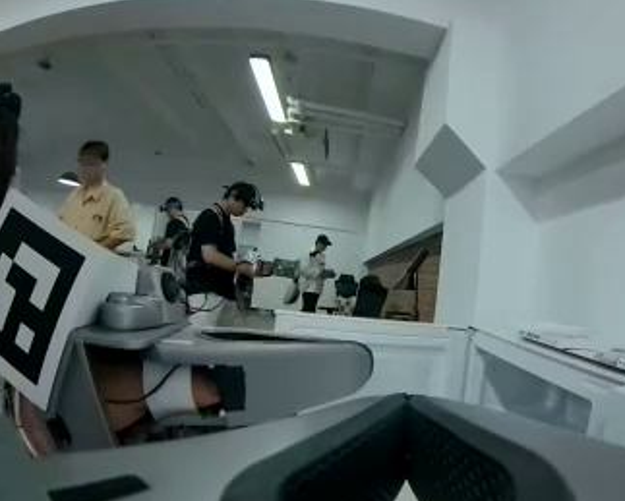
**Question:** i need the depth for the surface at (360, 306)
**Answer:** I'd say 3.25 m.

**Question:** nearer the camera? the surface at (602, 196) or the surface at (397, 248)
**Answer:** The surface at (602, 196) is in front.

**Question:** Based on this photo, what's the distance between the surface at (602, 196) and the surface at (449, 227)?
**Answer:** approx 0.66 m

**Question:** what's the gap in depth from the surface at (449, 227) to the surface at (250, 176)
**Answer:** I'd say 4.99 m.

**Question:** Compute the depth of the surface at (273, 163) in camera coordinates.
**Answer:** It's 6.05 m away.

